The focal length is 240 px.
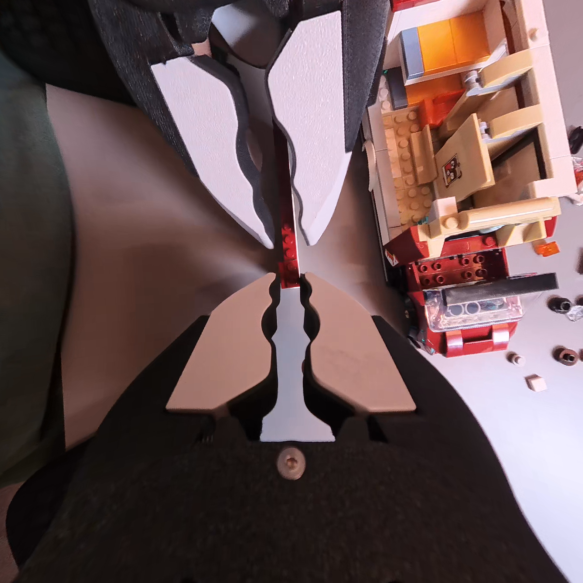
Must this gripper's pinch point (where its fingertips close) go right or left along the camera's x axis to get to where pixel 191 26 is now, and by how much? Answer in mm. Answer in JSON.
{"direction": "left", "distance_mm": 33}

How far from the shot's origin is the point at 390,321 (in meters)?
0.176

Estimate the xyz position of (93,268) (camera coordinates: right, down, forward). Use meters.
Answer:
(-0.158, -0.018, 0.195)

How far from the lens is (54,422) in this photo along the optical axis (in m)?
0.199

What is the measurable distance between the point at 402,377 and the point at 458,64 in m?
0.162

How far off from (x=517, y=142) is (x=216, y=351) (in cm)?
16.6

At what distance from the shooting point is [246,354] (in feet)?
0.259

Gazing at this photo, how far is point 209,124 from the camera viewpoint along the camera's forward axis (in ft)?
0.327

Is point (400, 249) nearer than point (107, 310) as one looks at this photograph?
Yes

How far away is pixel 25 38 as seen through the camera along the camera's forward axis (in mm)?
179

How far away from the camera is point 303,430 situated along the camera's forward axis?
0.180m

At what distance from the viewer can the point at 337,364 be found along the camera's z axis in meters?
0.075

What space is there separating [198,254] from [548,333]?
0.830ft

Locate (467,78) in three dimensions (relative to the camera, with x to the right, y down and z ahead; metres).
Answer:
(0.081, -0.098, 0.113)

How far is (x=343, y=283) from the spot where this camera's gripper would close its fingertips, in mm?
52

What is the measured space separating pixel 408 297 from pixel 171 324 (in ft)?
0.565

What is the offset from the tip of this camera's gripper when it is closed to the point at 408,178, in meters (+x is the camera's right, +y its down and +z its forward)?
(0.074, -0.063, 0.010)

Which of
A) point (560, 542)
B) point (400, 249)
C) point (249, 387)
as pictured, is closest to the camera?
point (249, 387)

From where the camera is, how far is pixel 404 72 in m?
0.132

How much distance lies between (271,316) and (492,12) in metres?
0.181

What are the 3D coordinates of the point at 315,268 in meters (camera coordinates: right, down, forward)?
(0.018, -0.017, 0.180)

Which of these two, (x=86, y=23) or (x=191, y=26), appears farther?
(x=86, y=23)

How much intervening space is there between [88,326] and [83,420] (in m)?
0.075

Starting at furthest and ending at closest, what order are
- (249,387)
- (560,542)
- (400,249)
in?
(560,542) > (400,249) > (249,387)

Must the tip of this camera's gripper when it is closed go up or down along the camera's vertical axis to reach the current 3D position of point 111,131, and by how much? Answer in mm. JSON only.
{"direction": "up", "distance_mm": 119}

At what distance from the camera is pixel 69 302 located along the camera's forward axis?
197 mm

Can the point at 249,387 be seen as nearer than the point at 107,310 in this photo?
Yes
